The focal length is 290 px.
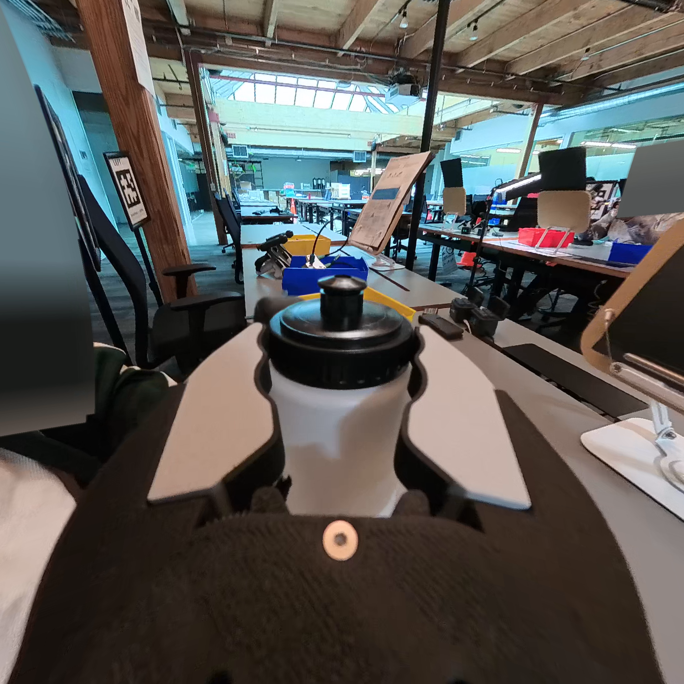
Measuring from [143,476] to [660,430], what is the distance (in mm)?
641

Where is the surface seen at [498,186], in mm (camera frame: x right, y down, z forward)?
(1117, -1104, 2042)

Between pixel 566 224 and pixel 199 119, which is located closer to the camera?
pixel 566 224

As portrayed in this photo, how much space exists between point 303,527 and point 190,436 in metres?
0.04

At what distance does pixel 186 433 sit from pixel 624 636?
9.1 centimetres

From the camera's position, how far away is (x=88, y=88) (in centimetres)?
432.4

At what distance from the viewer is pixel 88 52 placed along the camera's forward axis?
410.3 cm

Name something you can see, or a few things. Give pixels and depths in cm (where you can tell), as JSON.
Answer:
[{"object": "black screw cap", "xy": [340, 344], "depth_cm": 11.2}, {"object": "blue bin", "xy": [325, 272]}, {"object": "long grey table", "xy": [577, 436], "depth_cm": 45.4}, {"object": "yellow bin", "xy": [392, 305]}, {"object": "wooden post", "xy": [136, 148], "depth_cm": 141.7}]

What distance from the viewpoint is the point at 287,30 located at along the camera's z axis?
4.54 meters

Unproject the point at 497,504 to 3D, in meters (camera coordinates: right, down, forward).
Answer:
(0.033, 0.034, 0.061)

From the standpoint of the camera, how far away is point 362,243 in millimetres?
1360

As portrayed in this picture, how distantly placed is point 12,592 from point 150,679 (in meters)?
0.28

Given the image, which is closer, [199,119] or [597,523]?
[597,523]

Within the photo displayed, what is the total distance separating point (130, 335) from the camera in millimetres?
2240

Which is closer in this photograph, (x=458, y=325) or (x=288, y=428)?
(x=288, y=428)

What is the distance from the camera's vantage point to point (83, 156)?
4.53 metres

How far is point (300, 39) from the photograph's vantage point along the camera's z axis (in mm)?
4607

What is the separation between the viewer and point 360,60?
495.9cm
